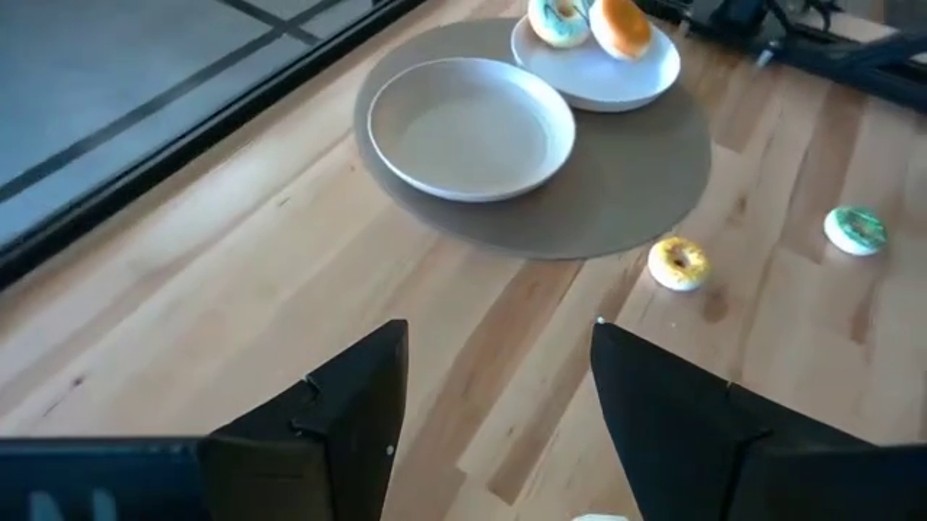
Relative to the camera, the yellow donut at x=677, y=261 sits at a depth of 40.6 centimetres.
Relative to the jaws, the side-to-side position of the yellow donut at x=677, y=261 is 17.1 centimetres to the right.
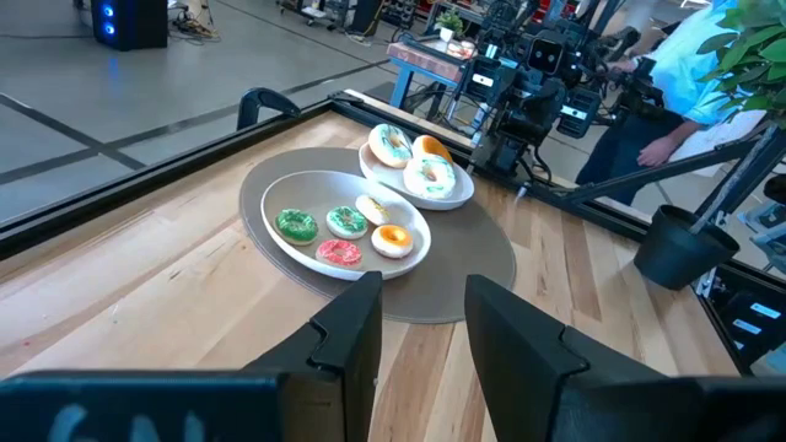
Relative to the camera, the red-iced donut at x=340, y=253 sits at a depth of 41.7 centimetres.
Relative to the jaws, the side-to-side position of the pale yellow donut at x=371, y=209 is 4.2 centimetres to the left.
